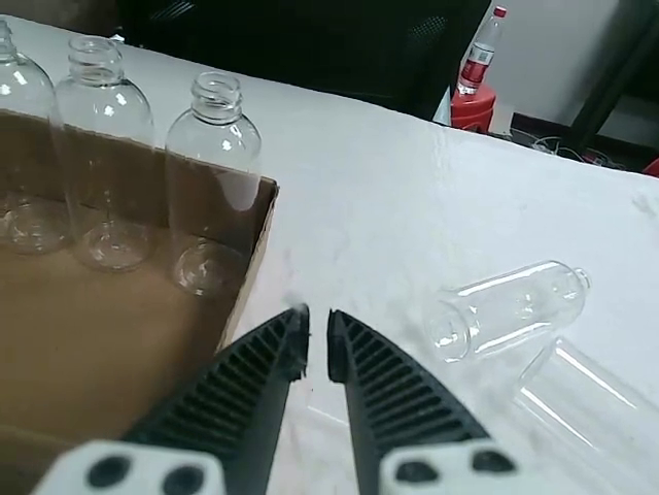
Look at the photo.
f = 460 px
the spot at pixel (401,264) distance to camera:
0.297 metres
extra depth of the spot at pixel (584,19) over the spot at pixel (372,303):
1.634 metres
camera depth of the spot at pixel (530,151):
0.446 metres
